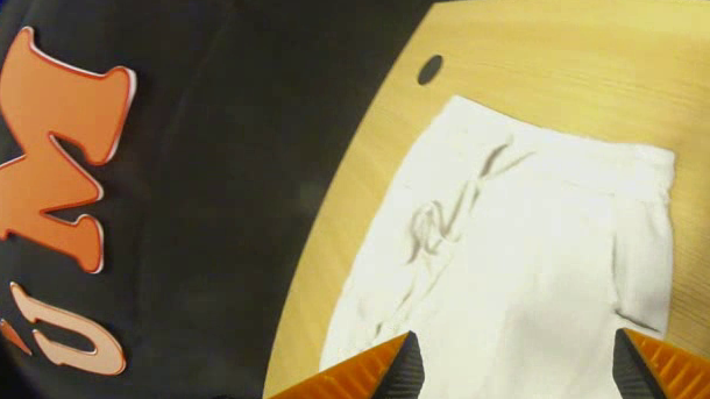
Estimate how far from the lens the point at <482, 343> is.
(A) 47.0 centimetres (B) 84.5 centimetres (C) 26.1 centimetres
(C) 26.1 centimetres
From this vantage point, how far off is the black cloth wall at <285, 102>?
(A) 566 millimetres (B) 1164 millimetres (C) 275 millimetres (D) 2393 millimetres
(A) 566 millimetres
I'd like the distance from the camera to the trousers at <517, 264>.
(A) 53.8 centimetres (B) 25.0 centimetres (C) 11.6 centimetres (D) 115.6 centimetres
(B) 25.0 centimetres
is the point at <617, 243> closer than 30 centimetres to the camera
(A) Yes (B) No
(A) Yes
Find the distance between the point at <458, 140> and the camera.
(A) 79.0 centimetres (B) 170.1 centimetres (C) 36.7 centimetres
(C) 36.7 centimetres
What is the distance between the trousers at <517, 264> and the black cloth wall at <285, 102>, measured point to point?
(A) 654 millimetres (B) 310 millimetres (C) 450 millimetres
(C) 450 millimetres
